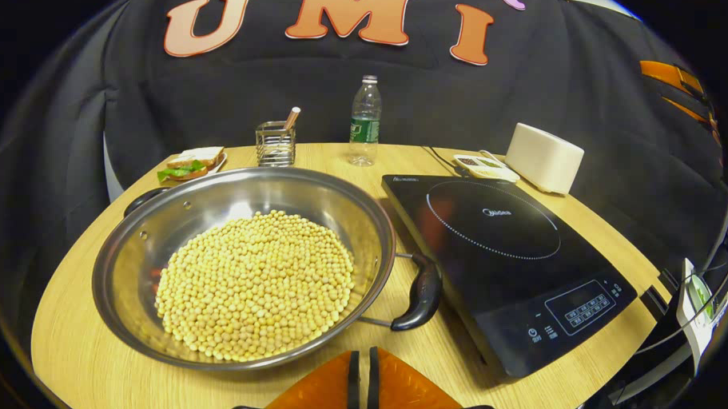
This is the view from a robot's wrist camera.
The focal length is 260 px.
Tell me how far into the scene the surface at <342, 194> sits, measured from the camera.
About 29.8 cm.
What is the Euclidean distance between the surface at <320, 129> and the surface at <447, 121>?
About 44.2 cm.
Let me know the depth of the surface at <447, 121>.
About 83.9 cm.
